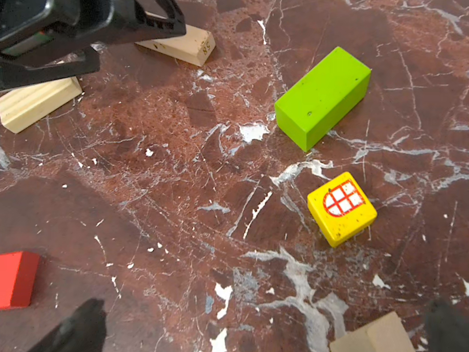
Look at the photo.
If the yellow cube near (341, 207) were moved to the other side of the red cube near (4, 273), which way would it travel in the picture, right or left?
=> left
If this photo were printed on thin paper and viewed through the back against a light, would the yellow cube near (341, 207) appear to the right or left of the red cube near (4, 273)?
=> left
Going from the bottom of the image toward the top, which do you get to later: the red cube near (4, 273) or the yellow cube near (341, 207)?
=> the yellow cube
